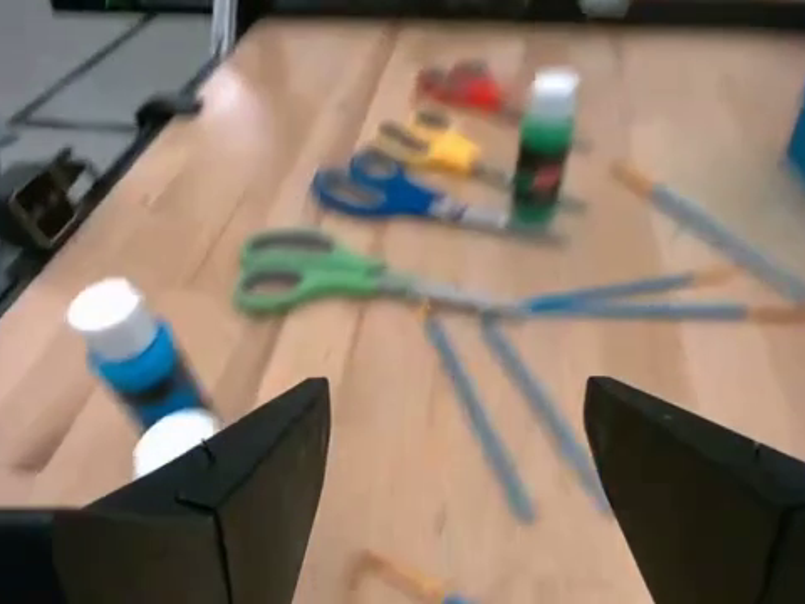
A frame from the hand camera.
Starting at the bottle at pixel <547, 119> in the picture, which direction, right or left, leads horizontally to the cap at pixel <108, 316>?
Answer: left
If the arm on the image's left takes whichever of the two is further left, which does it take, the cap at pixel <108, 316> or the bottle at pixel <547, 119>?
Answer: the cap
